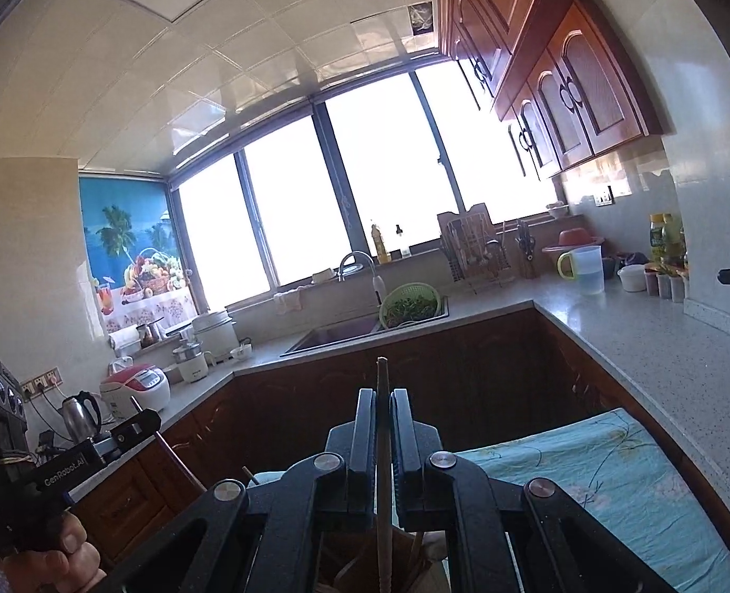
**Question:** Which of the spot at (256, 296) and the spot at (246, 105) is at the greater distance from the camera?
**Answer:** the spot at (256, 296)

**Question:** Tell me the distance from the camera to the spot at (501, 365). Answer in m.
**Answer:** around 1.19 m

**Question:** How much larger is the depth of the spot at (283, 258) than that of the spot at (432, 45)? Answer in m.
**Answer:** around 0.60 m

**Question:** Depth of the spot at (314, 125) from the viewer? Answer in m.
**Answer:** around 1.87 m

